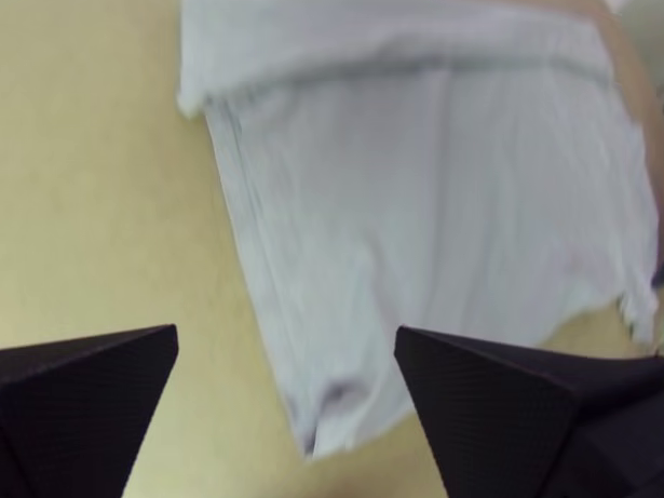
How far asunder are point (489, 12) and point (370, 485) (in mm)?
524

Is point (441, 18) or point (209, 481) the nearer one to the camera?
point (209, 481)

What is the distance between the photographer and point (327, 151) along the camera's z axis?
0.286 meters

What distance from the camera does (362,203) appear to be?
0.943 feet

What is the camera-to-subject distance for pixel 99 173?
9.23 inches

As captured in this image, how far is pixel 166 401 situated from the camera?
0.226 m

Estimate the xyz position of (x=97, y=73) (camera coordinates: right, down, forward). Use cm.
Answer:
(-19.2, -14.8, 24.2)

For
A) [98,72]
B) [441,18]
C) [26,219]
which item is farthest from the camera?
[441,18]

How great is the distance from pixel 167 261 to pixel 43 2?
0.317m

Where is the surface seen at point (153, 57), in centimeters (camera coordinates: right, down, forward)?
(-14.5, -16.2, 25.7)

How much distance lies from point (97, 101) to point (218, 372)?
233mm

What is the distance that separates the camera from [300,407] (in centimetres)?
25.1

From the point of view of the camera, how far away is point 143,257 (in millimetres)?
237

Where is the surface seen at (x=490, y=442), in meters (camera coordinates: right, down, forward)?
(0.034, 0.040, 0.064)

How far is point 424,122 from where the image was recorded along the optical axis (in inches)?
12.47

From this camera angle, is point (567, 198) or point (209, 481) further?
point (567, 198)

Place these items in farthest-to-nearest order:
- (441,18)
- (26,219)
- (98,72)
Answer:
(441,18) → (98,72) → (26,219)

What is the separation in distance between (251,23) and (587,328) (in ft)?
1.549

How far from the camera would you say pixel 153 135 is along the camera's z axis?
250mm

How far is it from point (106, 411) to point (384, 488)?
27.1 centimetres

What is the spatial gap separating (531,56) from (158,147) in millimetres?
447

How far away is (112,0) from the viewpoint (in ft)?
0.828

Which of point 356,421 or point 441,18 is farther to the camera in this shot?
point 441,18
